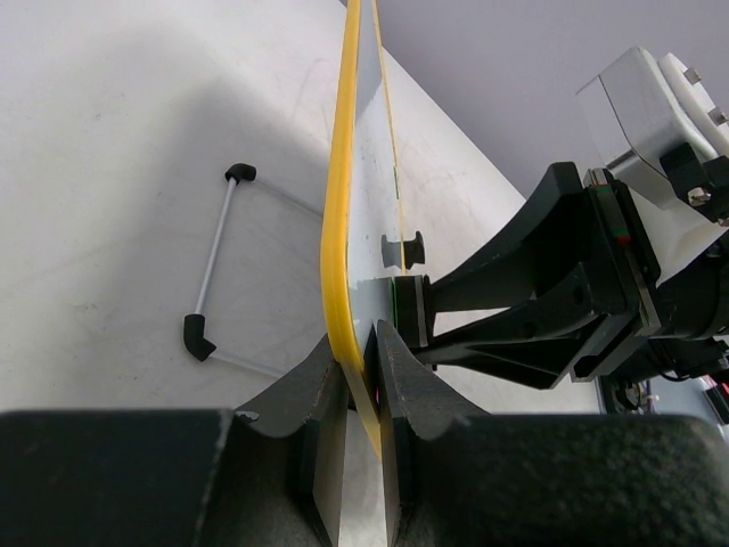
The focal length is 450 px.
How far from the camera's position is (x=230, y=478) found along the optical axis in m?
0.04

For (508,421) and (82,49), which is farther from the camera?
(82,49)

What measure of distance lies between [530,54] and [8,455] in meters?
0.80

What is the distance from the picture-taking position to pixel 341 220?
4.41 inches

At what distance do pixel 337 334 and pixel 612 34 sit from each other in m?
0.75

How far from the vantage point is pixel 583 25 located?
65.0 centimetres

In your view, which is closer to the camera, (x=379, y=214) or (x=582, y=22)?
(x=379, y=214)

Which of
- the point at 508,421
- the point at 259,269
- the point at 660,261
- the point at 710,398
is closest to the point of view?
the point at 508,421

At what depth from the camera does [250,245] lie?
0.983ft

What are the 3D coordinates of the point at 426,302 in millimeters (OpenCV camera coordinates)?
(31, 12, 240)

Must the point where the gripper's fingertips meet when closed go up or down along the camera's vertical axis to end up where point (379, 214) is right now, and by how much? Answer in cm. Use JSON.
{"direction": "up", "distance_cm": 4.6}

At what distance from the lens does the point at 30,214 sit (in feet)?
0.71

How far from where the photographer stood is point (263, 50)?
1.429 ft

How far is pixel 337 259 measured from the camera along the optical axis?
0.346ft

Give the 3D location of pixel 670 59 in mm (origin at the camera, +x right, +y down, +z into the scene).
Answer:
(95, -69, 139)

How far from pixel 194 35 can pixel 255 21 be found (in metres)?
0.11

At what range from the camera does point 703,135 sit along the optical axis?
12.7 cm

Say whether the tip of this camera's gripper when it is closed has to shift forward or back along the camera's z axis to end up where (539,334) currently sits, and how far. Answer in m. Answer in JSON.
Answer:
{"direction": "forward", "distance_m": 0.047}

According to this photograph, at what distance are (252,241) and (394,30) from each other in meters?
0.57

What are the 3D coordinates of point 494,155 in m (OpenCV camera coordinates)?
(0.227, -0.224, 0.798)

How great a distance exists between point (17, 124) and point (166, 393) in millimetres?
164

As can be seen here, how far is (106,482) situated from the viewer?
1.19 inches

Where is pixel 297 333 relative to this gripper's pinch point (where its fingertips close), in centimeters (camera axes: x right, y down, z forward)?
(-4.4, 1.7, 14.1)

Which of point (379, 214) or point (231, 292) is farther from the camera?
point (231, 292)

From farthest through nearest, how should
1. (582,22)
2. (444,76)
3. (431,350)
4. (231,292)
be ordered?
(444,76)
(582,22)
(231,292)
(431,350)

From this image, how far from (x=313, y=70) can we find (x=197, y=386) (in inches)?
15.11

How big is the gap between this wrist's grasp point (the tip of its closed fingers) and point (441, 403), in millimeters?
70
